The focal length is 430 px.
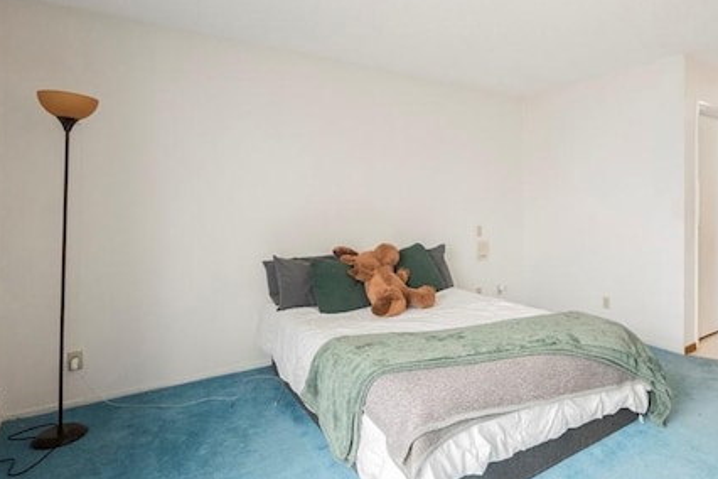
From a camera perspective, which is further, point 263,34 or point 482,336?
point 263,34

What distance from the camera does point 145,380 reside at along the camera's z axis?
3.24m

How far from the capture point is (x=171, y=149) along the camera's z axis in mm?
3195

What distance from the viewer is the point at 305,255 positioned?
3627 mm

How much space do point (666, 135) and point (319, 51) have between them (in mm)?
2962

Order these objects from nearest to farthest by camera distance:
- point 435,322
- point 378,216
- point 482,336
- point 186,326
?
point 482,336, point 435,322, point 186,326, point 378,216

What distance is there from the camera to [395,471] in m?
1.66

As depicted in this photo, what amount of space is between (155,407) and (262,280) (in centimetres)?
102

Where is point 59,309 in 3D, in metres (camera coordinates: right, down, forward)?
(-1.78, 0.41, 3.01)

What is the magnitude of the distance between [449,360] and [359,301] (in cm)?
127

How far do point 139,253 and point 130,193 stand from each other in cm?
41

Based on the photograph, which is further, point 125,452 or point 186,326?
point 186,326

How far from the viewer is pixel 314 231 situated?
366cm

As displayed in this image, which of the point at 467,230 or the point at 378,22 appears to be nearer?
the point at 378,22

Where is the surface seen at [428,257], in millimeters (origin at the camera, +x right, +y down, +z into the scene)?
(632, 143, 3682)

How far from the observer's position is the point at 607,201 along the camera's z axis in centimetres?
378

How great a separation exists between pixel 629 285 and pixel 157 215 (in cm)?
388

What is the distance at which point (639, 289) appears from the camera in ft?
11.6

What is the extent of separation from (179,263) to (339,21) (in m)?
2.01

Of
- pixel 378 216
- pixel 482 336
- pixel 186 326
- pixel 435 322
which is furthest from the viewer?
pixel 378 216

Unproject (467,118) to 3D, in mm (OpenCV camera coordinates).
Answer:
(1172, -1279, 4342)

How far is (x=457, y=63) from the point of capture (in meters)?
3.57

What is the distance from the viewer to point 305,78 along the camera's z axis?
3548mm
